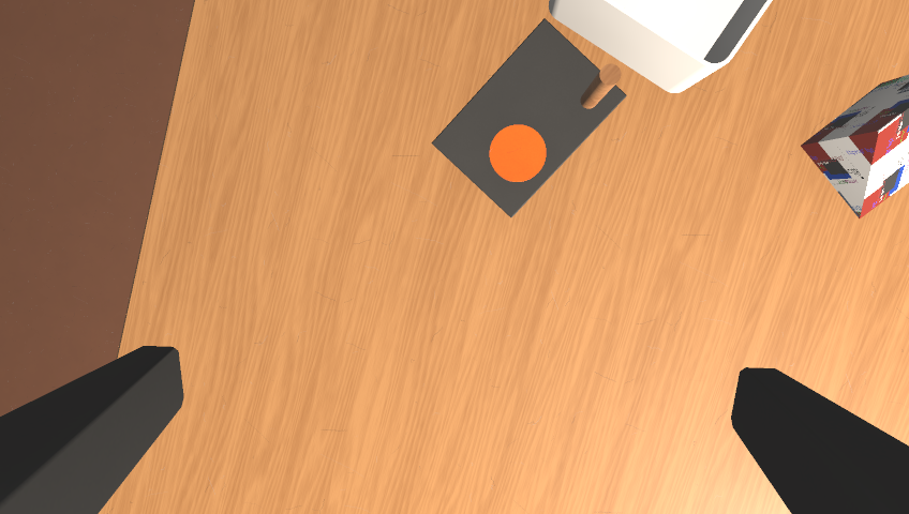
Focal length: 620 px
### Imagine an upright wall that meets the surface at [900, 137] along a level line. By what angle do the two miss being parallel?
36 degrees.

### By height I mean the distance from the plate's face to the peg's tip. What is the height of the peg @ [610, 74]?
6 cm.

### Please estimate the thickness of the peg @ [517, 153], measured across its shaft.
3 cm.

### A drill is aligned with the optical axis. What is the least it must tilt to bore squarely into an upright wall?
83 degrees.

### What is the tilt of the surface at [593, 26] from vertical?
0 degrees.

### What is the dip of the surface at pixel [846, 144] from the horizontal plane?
90 degrees.

